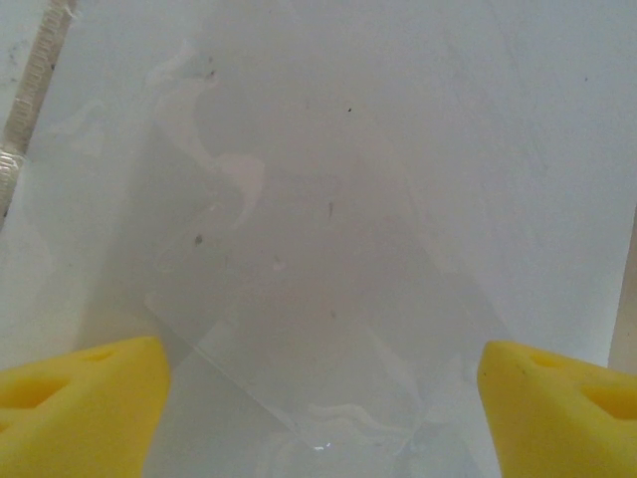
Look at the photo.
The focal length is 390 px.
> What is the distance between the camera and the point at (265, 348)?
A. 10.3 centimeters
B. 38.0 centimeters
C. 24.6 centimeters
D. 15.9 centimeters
A
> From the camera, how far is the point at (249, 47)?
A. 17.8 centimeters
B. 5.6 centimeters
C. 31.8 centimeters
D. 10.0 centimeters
D
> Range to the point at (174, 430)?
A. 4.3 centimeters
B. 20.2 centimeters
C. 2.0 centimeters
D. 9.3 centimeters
D
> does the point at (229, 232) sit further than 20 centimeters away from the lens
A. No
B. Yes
A
